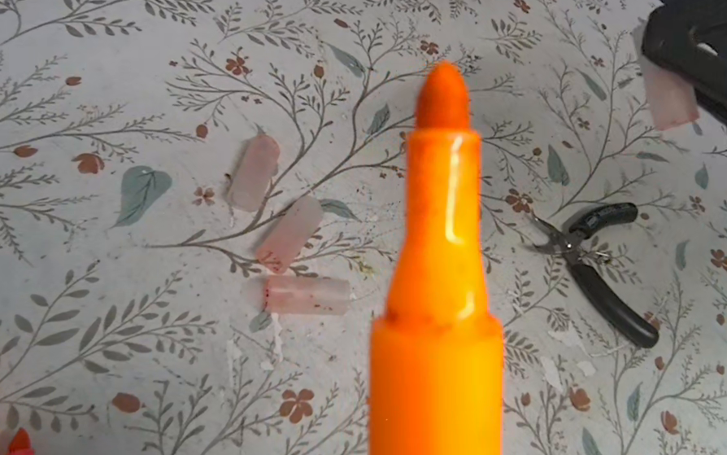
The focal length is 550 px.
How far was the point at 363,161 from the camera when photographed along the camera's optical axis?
304 millimetres

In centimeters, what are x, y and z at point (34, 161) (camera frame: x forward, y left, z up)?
(24.9, 13.7, 2.6)

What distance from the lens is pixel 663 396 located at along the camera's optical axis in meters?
0.282

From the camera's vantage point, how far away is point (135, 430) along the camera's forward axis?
0.677ft

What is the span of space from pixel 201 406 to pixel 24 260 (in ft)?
0.284

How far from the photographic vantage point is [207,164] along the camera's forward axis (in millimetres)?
273

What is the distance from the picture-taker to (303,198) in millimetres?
269

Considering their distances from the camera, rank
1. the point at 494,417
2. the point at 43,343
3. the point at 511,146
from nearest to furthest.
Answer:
the point at 494,417 → the point at 43,343 → the point at 511,146

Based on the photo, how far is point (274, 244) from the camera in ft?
0.846

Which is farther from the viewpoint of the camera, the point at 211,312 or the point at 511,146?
the point at 511,146

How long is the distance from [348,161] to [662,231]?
0.220 meters

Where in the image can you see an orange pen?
(433, 411)

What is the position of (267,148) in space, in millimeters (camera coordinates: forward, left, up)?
(273, 45, 36)

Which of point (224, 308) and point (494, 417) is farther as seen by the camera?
point (224, 308)

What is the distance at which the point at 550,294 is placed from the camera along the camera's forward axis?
296mm

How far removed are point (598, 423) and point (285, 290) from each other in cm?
16.5

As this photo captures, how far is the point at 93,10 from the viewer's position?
0.302m

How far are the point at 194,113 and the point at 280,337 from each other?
0.390ft
